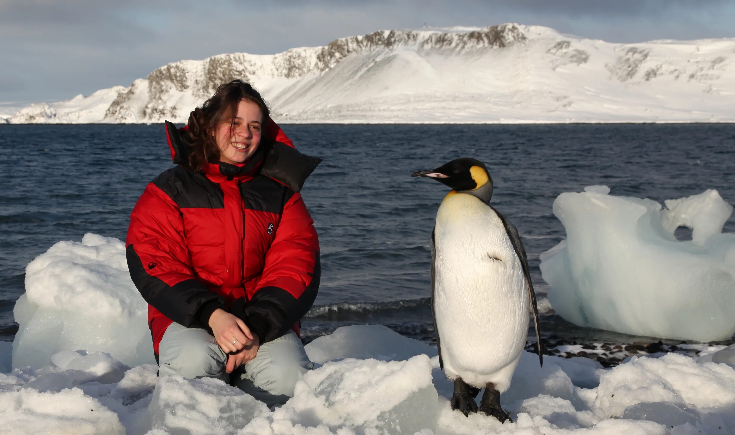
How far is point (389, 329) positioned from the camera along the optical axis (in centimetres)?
443

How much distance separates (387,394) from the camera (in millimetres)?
2293

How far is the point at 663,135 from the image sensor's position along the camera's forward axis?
46812mm

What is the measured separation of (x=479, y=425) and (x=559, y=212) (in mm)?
3841

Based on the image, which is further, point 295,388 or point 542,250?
point 542,250

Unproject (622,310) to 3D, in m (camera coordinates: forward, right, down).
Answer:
(5.56, 2.18, 0.80)

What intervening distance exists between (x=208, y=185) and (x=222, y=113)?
0.31 meters

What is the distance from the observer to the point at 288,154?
2.83m

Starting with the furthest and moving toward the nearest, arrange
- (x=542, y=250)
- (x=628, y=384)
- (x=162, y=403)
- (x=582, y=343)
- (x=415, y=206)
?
1. (x=415, y=206)
2. (x=542, y=250)
3. (x=582, y=343)
4. (x=628, y=384)
5. (x=162, y=403)

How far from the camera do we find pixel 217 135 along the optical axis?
8.96ft

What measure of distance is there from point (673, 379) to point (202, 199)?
2090 mm

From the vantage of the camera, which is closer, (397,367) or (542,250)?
(397,367)

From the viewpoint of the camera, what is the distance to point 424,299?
21.4 feet

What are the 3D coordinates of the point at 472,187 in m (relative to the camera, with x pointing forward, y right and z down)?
(2.73, 0.44, -0.13)

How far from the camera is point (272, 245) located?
9.02 feet

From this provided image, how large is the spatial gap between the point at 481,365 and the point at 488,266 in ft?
1.35

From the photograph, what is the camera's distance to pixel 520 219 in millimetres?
10875

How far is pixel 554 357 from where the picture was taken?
3896 millimetres

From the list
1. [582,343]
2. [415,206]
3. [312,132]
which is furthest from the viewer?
[312,132]

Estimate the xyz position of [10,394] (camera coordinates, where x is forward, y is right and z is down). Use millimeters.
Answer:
(2271, -1248, 618)

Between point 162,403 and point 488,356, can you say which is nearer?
point 162,403

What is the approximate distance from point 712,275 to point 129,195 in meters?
11.8

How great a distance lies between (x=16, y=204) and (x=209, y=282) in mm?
11582
